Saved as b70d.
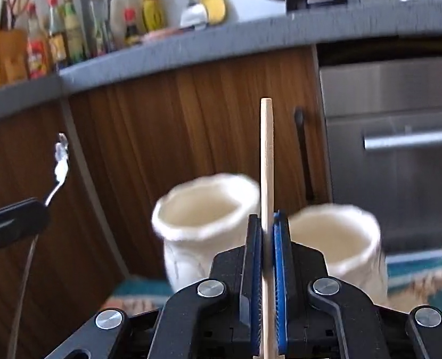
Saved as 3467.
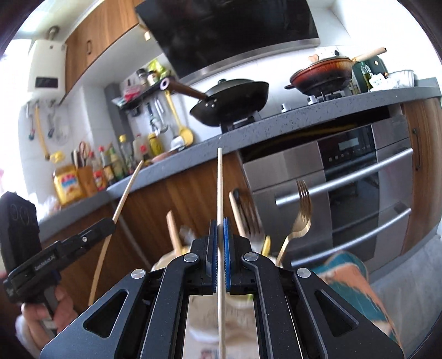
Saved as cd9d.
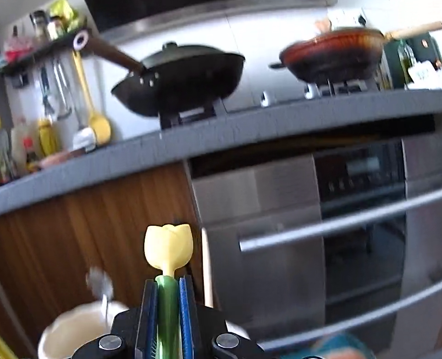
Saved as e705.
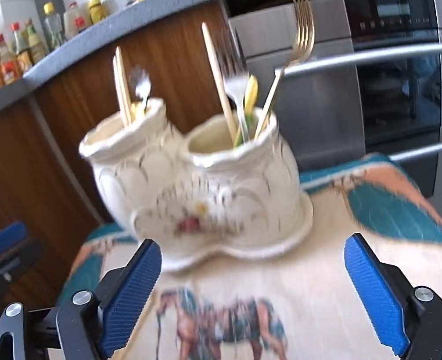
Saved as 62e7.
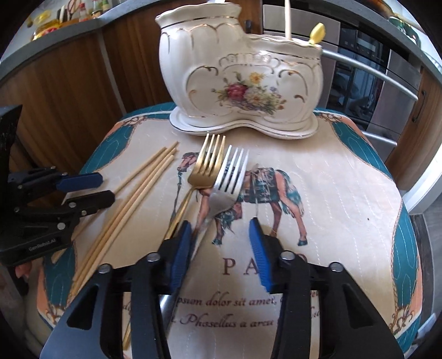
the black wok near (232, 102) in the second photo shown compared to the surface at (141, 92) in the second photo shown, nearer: The black wok near (232, 102) in the second photo shown
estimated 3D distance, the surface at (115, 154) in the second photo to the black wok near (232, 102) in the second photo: 737 millimeters
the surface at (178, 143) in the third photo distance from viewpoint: 397 millimeters
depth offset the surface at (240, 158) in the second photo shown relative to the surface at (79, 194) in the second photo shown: -273 millimeters
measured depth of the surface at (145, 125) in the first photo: 554 millimeters
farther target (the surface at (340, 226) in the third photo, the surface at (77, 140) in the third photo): The surface at (77, 140) in the third photo
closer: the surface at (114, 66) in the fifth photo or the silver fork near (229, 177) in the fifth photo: The silver fork near (229, 177) in the fifth photo
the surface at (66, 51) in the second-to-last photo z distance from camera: 414 millimeters
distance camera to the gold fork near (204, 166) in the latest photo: 169 millimeters
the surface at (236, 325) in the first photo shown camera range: 75 millimeters
